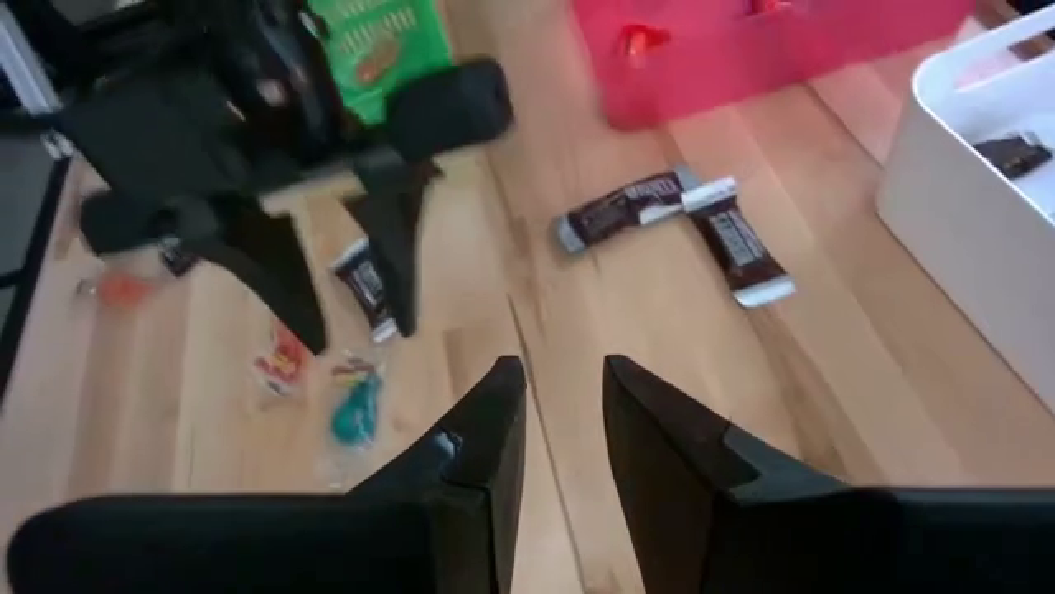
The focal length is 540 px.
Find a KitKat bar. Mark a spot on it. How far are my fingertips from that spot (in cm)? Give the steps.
Where the fingertips would meet: at (576, 384), depth ≈ 10.9 cm
KitKat bar: at (755, 274), depth ≈ 28.7 cm
Forward = object depth - fingertip depth = 28.7 - 10.9 = 17.8 cm
Right of the fingertips ≈ 11.4 cm
Down from the fingertips ≈ -2.8 cm
Total distance = √(forward² + right² + down²) = √(17.8² + 11.4² + (-2.8)²) = 21.3 cm
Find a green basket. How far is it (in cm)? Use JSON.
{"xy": [398, 25], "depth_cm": 44.9}
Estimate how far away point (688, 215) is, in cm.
31.6
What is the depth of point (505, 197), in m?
0.36
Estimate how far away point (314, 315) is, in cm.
25.8
